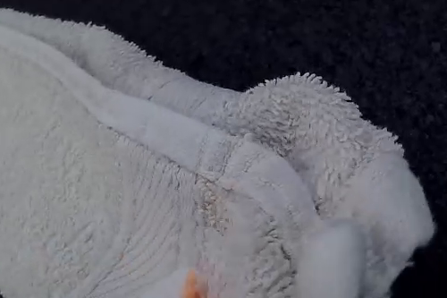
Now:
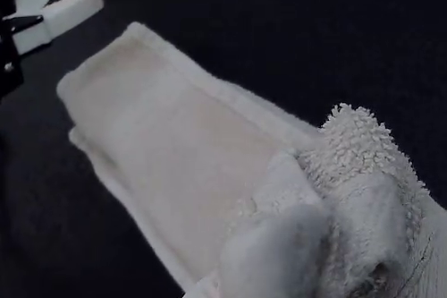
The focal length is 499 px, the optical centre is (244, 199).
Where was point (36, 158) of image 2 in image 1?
out of view
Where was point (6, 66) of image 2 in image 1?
out of view
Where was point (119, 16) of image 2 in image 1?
out of view
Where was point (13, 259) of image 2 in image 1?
out of view
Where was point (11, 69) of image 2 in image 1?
out of view
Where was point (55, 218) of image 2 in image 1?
out of view
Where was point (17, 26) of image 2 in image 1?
out of view
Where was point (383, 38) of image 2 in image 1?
out of view
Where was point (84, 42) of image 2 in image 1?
out of view
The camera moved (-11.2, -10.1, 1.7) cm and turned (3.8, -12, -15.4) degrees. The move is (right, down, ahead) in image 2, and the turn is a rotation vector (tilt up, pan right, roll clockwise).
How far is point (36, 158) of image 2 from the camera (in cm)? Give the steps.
Match in image 1: out of view, so can't triangulate
Depth: about 37.1 cm
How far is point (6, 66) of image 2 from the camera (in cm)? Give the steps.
Match in image 1: out of view, so can't triangulate
Depth: about 24.7 cm
